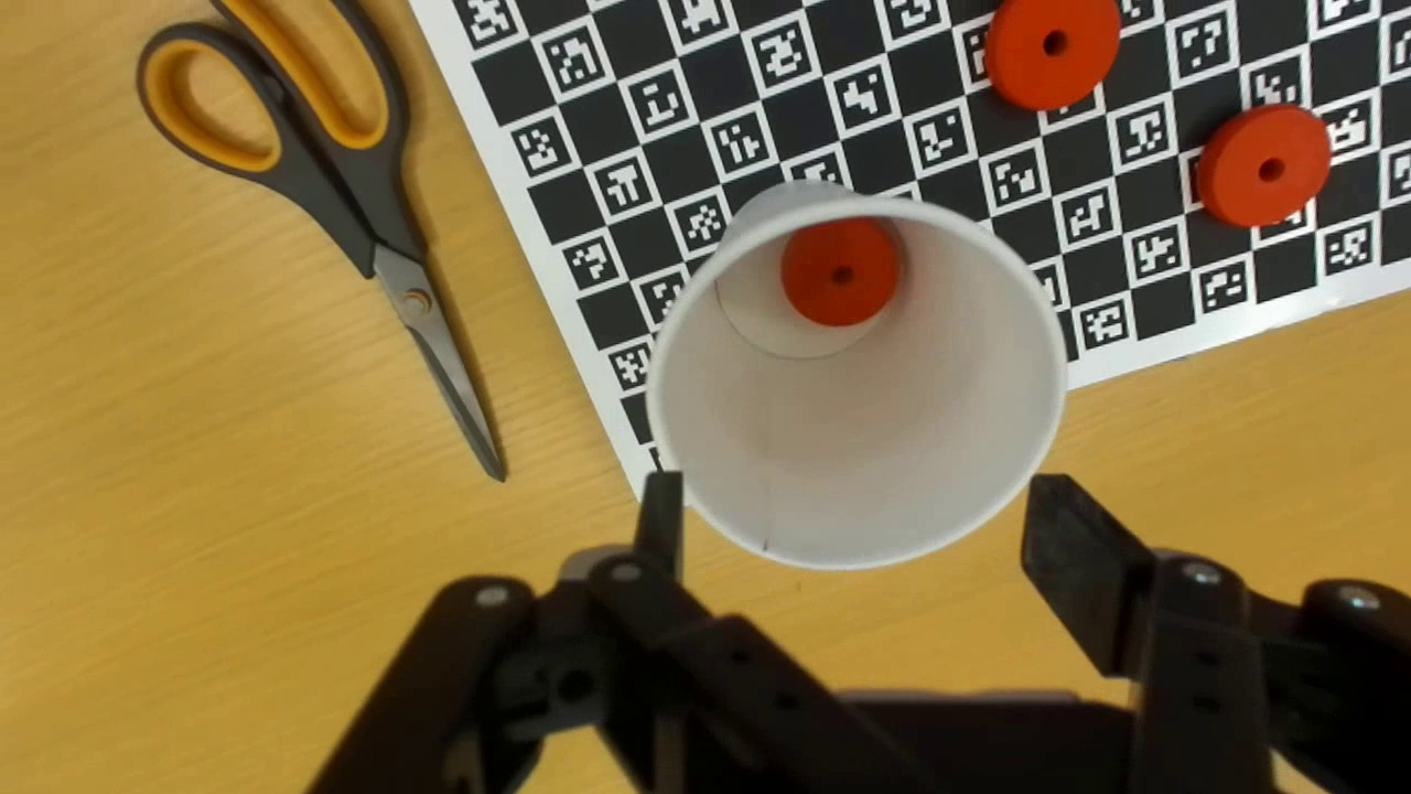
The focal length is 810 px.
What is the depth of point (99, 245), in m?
0.282
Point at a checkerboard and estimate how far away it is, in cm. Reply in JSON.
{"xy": [573, 200], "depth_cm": 26.4}
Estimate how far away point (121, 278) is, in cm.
28.8
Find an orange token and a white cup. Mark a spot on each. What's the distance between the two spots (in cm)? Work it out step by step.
Orange token: at (816, 288), depth ≈ 26.0 cm
White cup: at (872, 442), depth ≈ 22.6 cm
Offset across the image ≈ 4.9 cm
Depth offset = 26.0 - 22.6 = 3.4 cm
Straight-line distance = √(offset across the image² + depth offset²) = √(4.9² + 3.4²) = 6.0 cm
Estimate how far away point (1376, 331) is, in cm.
30.5
